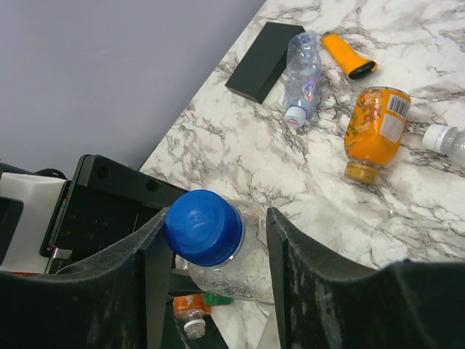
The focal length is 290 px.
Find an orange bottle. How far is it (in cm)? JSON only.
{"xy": [375, 129], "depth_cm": 33.8}
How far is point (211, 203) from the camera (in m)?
0.12
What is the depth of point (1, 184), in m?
0.16
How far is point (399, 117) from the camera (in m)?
0.34
